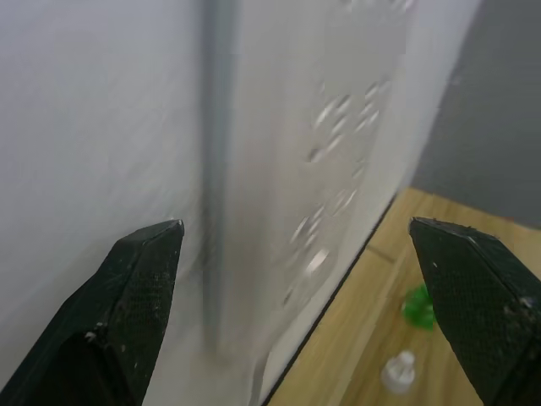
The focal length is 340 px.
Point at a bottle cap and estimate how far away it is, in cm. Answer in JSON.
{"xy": [399, 371], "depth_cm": 32.1}
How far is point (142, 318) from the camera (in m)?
0.070
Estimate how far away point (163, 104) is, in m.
0.083
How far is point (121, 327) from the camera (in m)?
0.062
